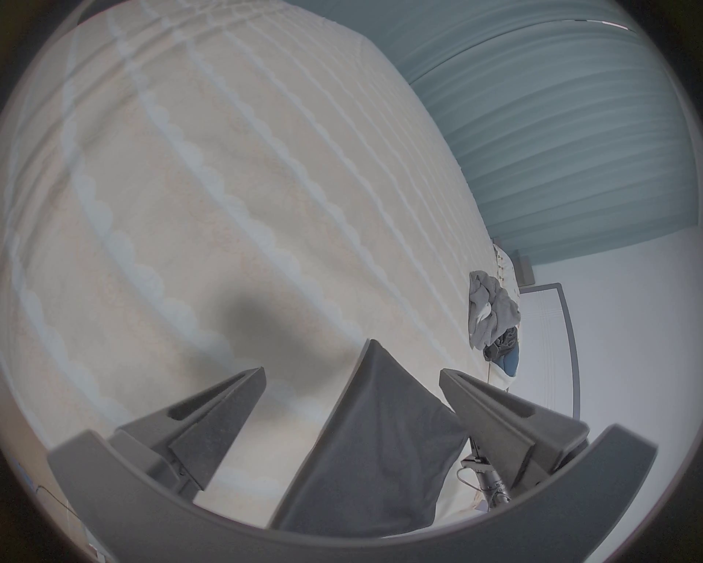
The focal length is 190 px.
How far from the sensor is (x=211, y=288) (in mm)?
104

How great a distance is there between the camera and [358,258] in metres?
0.195

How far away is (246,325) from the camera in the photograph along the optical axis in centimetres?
11.6

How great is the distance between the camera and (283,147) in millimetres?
154

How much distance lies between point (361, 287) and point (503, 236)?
173.3 cm

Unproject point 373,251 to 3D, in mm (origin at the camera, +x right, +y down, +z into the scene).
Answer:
(26, -34, 215)

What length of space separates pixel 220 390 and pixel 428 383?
27.8 cm

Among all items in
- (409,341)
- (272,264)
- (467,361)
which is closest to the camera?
(272,264)

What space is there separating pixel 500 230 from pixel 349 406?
1.759m

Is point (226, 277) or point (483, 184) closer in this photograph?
point (226, 277)

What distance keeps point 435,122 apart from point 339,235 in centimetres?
139.4

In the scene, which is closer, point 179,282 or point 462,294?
point 179,282

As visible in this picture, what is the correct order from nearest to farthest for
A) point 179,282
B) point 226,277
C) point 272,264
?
point 179,282 < point 226,277 < point 272,264

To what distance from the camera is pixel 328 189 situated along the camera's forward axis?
18.3cm

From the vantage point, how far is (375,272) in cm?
21.1

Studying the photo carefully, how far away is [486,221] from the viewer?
4.144 ft

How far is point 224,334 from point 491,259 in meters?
1.169

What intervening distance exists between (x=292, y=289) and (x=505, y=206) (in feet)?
5.341

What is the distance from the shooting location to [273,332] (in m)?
0.127

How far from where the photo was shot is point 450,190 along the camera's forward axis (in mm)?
543

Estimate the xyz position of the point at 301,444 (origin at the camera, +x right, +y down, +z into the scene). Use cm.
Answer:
(-3.9, 12.9, 12.0)

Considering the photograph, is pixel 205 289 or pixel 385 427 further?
pixel 385 427

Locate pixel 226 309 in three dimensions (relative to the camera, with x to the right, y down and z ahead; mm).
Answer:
(-80, 18, 109)
